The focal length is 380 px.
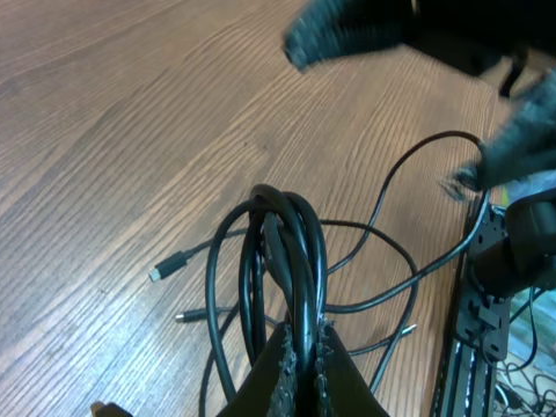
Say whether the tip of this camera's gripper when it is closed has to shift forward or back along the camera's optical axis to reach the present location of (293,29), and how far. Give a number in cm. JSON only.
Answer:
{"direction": "forward", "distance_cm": 6.7}

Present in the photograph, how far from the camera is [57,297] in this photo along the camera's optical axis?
1.138 ft

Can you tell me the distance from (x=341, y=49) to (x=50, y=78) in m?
0.43

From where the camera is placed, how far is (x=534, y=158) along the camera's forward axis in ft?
0.35

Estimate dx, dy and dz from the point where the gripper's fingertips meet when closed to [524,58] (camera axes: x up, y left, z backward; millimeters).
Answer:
(101, -102, -63)

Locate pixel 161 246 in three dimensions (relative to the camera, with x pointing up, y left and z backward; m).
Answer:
(-0.039, 0.118, -0.399)

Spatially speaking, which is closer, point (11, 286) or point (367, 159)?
point (11, 286)

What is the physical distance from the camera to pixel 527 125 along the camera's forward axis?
0.10m

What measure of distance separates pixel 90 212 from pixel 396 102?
20.49 inches

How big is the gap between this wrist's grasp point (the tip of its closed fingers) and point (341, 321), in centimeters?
32.9

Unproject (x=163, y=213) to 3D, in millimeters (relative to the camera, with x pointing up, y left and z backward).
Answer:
(-6, 122, -419)

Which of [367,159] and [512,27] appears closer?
[512,27]

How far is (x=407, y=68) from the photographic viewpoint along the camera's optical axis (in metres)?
0.74

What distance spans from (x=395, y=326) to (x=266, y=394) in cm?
39.9

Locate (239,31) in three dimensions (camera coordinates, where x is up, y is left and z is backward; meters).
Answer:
(0.296, 0.064, -0.638)

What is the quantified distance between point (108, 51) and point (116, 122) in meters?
0.13

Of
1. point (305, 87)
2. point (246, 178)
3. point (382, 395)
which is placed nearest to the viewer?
point (382, 395)

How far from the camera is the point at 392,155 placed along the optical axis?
0.58 metres

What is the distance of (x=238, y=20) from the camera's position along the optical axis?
2.150 feet

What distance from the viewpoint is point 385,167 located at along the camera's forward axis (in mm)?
560

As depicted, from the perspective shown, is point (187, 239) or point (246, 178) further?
point (246, 178)

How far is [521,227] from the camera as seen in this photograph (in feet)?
1.23

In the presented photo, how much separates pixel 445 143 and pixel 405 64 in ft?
0.69

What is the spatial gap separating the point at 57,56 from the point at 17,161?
17.1 centimetres

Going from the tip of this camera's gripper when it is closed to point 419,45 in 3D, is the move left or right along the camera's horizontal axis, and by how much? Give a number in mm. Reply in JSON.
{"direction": "right", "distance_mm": 68}

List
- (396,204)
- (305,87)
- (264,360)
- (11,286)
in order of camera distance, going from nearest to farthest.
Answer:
(264,360)
(11,286)
(396,204)
(305,87)

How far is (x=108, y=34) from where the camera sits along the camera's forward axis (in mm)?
546
